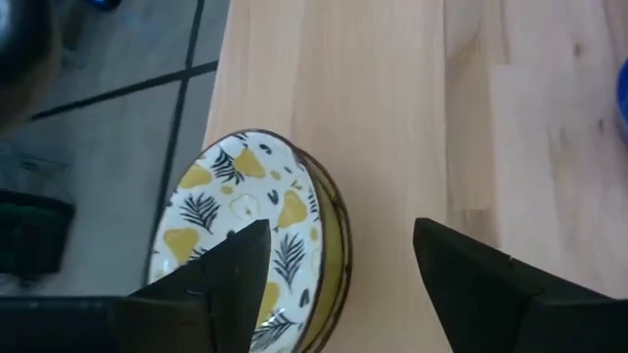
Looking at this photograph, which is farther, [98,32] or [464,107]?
[98,32]

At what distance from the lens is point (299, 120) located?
0.24m

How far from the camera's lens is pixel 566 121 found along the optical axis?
282mm

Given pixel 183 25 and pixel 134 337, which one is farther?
pixel 183 25

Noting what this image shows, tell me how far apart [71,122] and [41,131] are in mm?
532

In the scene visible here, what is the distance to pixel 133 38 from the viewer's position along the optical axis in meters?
2.61

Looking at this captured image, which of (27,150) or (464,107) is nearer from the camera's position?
(464,107)

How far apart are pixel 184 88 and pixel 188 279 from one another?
224.8cm

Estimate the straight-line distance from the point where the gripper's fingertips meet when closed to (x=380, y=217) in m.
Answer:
0.08

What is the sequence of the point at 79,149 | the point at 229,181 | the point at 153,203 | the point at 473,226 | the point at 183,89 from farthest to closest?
the point at 79,149 > the point at 183,89 > the point at 153,203 > the point at 473,226 > the point at 229,181

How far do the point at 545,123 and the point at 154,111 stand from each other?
2.34 meters

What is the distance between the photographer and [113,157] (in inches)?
90.25

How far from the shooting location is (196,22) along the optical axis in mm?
2196

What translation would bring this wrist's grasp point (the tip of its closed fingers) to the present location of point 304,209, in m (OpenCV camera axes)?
(-0.016, -0.003, 0.058)

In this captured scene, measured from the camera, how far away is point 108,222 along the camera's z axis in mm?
2119

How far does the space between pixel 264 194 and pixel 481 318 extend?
138 millimetres

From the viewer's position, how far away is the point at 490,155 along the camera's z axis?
0.30 meters

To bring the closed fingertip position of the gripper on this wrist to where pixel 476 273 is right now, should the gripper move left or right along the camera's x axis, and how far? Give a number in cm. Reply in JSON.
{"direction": "right", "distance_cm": 2.7}

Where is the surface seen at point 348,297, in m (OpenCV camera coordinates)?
(0.019, 0.069, 0.185)

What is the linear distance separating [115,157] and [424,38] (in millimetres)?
2571

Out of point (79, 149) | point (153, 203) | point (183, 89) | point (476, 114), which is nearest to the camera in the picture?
point (476, 114)

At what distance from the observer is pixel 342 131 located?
216mm

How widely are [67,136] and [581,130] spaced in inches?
136.38

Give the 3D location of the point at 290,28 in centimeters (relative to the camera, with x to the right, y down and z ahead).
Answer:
(-2.1, -12.8, 26.9)

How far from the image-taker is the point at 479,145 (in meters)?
0.31

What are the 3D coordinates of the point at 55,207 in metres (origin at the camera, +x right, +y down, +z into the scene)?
(-1.978, 0.213, 2.383)

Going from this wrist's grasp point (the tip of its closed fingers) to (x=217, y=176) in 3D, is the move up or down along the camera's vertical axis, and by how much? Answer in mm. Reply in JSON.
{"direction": "up", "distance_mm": 20}
